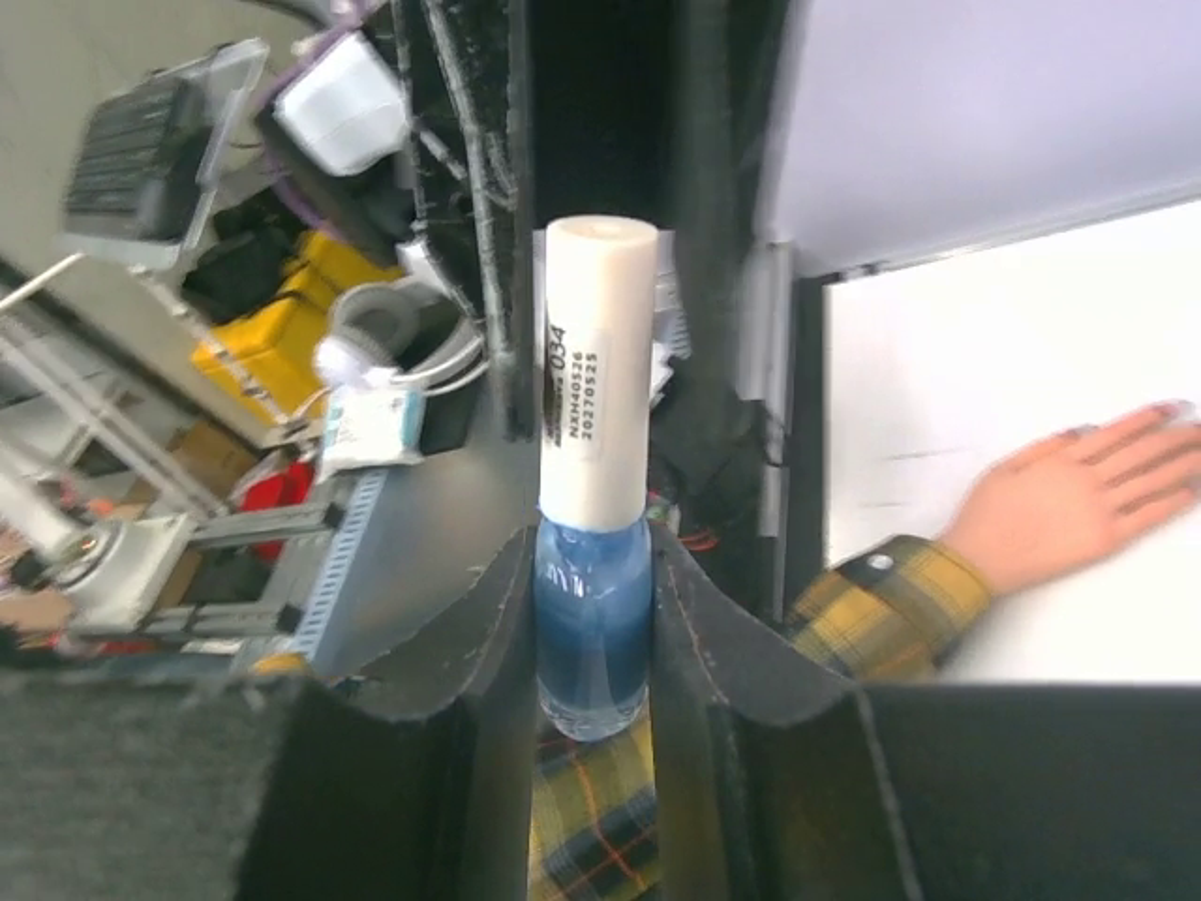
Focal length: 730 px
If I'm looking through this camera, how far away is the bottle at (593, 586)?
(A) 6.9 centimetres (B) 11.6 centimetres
(B) 11.6 centimetres
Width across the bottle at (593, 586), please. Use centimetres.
1.6 centimetres
